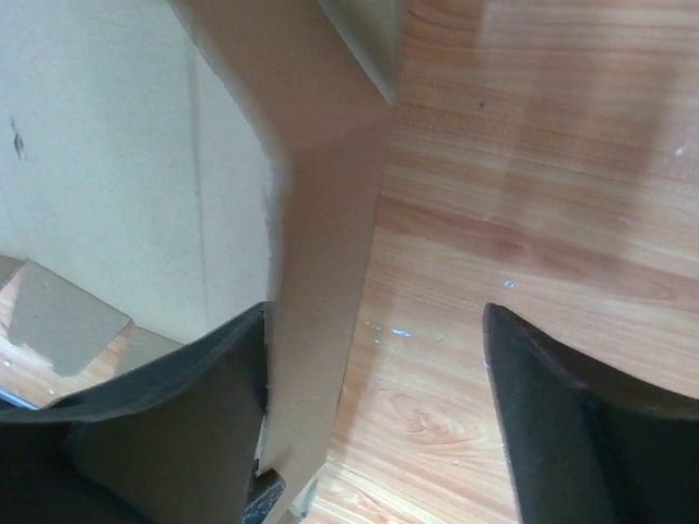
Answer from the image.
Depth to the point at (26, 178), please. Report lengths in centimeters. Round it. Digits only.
26
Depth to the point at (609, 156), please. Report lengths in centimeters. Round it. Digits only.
13
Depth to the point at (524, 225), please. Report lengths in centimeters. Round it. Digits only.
16
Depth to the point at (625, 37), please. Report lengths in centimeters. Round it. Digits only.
12
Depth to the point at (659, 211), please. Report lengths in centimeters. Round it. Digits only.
13
